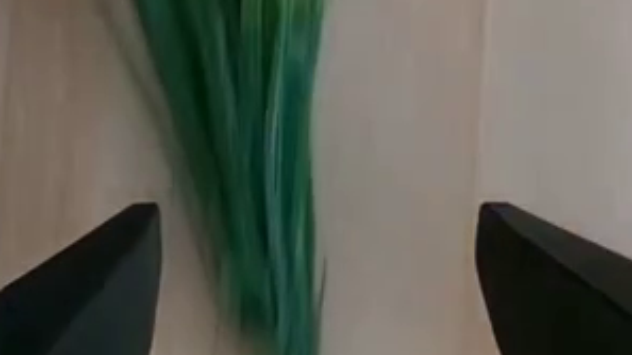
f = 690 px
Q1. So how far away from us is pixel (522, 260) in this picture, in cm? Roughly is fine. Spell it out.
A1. Nine centimetres.

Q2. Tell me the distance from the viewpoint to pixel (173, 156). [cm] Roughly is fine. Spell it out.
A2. Fifteen centimetres.

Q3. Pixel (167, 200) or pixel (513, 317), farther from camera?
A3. Pixel (167, 200).

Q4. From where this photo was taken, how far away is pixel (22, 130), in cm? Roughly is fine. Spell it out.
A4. Fifteen centimetres.

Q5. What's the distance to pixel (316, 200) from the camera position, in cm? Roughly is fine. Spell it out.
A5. Sixteen centimetres.

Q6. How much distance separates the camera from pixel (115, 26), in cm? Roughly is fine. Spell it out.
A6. Fifteen centimetres.

